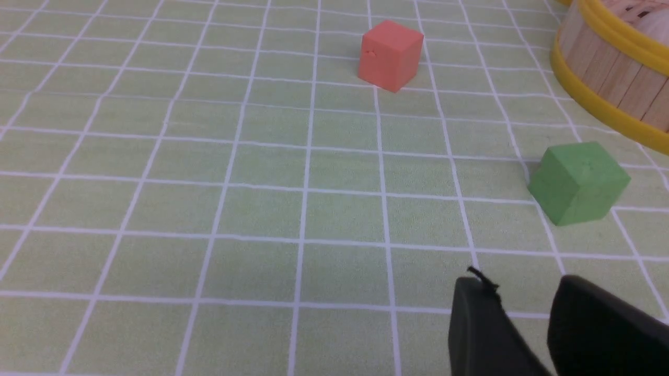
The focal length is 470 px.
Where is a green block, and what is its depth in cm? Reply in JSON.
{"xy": [579, 180], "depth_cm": 26.1}
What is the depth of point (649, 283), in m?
0.26
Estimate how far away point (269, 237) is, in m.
0.26
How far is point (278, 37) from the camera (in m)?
0.41
